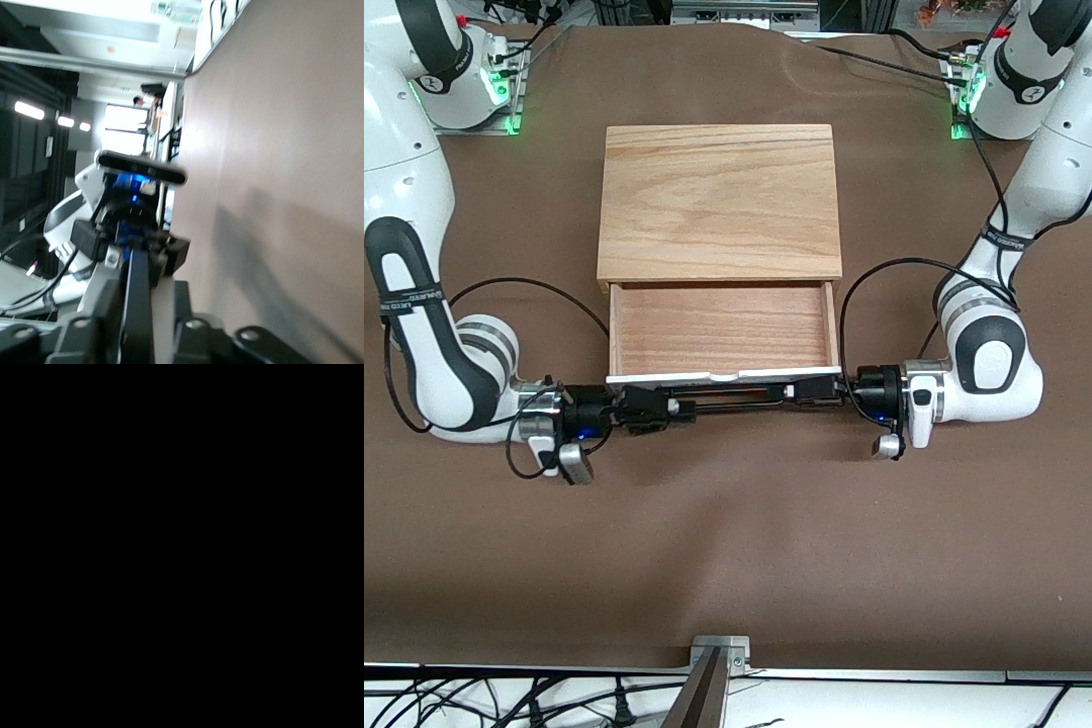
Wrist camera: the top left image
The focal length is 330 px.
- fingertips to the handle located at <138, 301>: 0.023 metres
